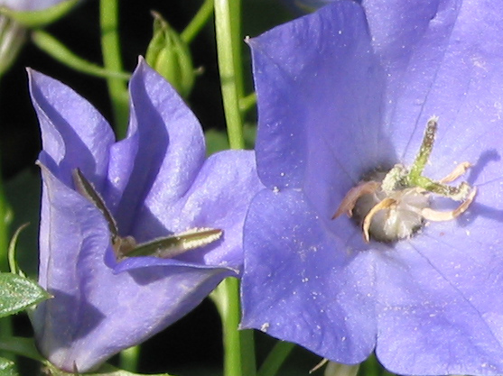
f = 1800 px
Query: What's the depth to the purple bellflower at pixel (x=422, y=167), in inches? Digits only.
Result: 6.7
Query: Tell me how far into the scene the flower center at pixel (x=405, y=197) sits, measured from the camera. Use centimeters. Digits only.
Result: 17.4
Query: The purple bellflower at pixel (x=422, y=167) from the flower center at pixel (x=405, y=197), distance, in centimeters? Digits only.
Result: 0.5
